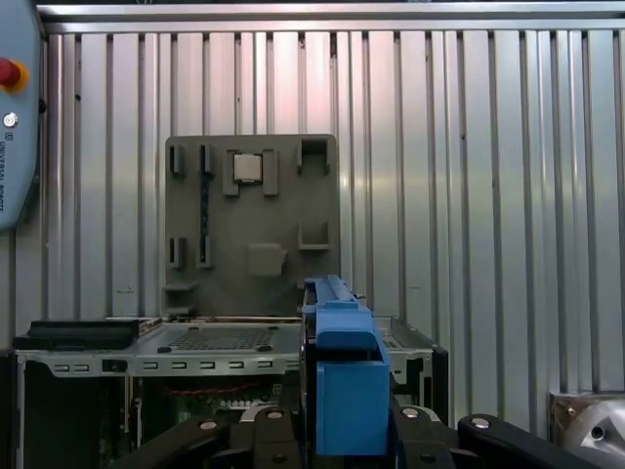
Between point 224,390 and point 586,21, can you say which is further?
point 586,21

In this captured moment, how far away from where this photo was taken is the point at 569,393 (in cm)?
47.2

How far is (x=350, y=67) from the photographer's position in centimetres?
48.5

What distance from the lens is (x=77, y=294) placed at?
47.2cm

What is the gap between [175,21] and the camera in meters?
0.480

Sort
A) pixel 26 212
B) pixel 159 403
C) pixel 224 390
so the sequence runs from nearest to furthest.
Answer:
pixel 224 390 → pixel 159 403 → pixel 26 212

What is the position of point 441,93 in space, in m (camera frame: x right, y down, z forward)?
(0.166, -0.183, 0.485)

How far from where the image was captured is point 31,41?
1.445 ft

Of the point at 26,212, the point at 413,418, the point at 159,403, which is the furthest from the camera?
the point at 26,212

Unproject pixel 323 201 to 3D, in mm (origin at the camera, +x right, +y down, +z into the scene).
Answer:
(16, -45, 470)

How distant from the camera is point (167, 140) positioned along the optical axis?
0.468 metres

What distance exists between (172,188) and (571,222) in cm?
49.7

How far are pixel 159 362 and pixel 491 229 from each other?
1.323 feet

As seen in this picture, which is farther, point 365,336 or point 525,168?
point 525,168

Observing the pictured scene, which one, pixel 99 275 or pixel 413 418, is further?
pixel 99 275

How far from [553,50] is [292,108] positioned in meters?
0.342

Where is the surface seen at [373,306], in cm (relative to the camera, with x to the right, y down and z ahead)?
(7.8, 8.2, 47.5)

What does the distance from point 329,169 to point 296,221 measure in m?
0.075

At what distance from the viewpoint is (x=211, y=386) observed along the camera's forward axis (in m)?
0.306

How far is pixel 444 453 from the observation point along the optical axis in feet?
0.296

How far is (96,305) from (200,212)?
0.580ft

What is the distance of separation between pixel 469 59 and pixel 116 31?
44.4 cm

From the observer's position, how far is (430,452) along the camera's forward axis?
90 millimetres
